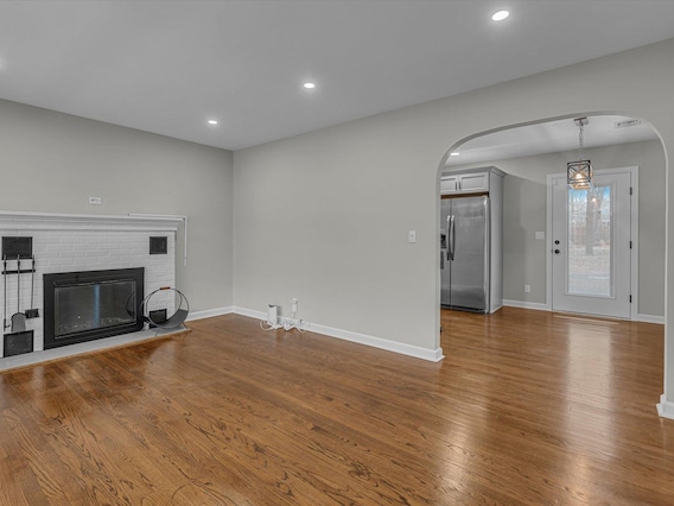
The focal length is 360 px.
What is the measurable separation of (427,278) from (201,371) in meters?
2.33

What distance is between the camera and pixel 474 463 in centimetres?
194

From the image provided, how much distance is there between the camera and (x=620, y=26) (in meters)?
2.32

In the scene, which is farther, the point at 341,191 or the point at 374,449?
the point at 341,191

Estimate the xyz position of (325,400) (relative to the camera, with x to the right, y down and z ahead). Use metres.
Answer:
(-0.09, 1.10, 2.68)

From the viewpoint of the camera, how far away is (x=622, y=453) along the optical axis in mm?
2057

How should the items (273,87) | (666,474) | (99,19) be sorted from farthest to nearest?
(273,87) > (99,19) > (666,474)

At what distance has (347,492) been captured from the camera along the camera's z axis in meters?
1.71

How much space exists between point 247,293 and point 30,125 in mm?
3231

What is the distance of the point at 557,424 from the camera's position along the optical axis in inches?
93.3

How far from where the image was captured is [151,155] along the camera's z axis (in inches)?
184

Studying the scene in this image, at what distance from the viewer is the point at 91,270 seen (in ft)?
13.5

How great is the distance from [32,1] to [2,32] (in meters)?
0.55

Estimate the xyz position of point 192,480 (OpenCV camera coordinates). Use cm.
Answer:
(-72, 114, 178)

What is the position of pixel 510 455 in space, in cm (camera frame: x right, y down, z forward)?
(96, 112, 202)

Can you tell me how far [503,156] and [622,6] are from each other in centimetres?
409

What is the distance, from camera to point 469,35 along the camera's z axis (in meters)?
2.42

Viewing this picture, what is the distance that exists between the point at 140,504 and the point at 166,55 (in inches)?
113

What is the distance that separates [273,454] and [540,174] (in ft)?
19.6

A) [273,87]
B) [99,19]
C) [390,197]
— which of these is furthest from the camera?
[390,197]

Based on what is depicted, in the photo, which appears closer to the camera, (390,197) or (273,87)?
(273,87)

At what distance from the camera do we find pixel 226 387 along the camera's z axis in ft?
9.48

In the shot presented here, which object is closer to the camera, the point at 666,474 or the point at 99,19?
the point at 666,474
